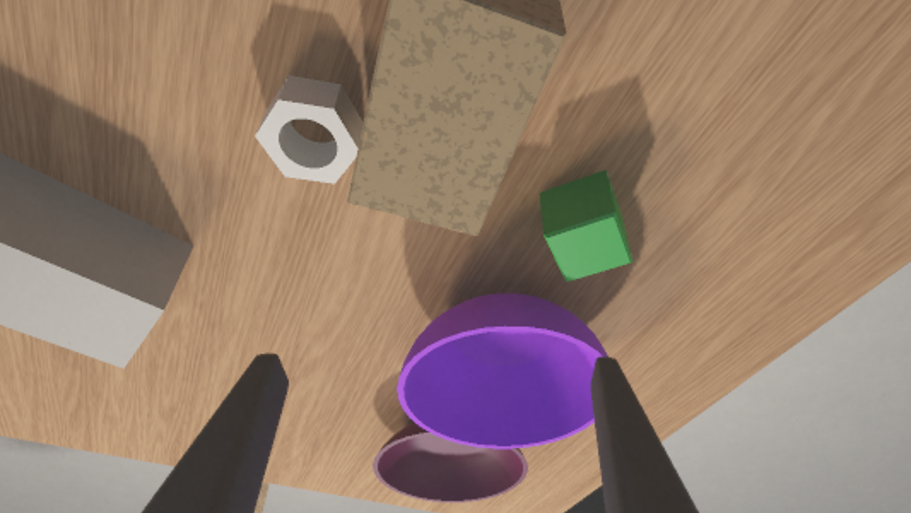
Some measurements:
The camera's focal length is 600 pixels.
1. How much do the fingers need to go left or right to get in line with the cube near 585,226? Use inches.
right by 1.8 inches
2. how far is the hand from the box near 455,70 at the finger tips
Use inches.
approximately 3.3 inches
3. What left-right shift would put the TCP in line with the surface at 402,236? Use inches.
left by 1.3 inches
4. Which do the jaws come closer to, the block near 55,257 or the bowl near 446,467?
the block
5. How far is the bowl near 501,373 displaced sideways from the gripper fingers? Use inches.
right by 0.5 inches
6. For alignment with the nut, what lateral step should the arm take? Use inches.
left by 2.5 inches
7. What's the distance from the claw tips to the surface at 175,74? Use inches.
approximately 6.7 inches
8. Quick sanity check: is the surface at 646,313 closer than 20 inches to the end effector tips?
yep
